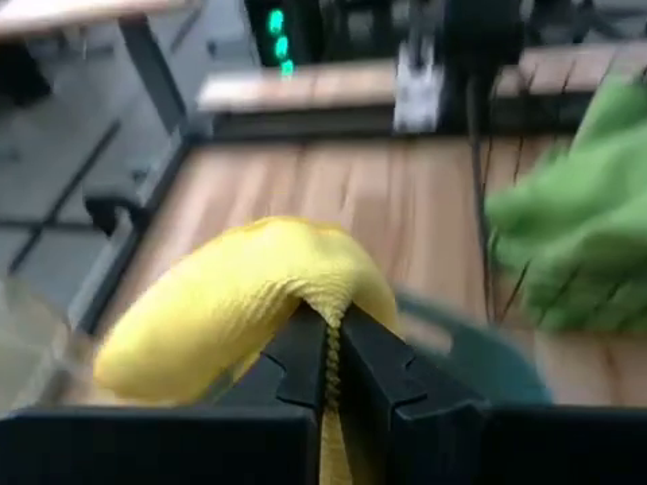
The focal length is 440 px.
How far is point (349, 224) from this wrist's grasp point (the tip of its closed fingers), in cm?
37.4

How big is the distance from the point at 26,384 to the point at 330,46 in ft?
7.966

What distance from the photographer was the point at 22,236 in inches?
78.52

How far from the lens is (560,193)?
336mm

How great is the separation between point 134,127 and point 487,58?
8.141ft

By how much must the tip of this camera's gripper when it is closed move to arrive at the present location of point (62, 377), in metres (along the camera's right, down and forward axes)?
(-0.160, 0.063, 0.142)

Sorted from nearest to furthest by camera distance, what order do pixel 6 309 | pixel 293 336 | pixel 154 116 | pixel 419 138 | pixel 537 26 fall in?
pixel 293 336
pixel 6 309
pixel 537 26
pixel 419 138
pixel 154 116

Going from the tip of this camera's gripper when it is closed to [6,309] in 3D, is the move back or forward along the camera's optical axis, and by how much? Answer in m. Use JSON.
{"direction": "forward", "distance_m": 0.108}

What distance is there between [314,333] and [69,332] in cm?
24.6

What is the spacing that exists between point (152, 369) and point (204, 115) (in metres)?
0.597

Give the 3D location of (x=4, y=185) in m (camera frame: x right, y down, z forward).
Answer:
(-1.810, -0.326, 2.329)

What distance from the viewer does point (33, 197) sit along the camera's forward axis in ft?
7.240

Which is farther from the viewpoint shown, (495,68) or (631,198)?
(495,68)

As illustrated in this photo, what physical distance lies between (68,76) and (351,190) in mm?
3514

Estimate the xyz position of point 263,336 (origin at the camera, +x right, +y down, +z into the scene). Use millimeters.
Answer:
(-15, 23, 107)

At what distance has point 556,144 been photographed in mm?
511

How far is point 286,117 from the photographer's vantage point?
612 mm

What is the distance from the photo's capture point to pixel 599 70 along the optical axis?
0.560 m

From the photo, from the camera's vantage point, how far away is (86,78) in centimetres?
306.3

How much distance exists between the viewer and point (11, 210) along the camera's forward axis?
7.057ft

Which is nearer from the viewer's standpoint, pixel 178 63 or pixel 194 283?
pixel 194 283

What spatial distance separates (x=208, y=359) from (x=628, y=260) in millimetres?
318

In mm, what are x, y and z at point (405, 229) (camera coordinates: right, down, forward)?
(84, -13, 464)

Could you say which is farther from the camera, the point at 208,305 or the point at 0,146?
the point at 0,146

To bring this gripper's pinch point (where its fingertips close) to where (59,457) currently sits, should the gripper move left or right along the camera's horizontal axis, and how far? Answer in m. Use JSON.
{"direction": "left", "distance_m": 0.023}

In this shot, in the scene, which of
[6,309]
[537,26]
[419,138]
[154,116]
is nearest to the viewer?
[6,309]

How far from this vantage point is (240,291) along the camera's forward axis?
10.8 cm
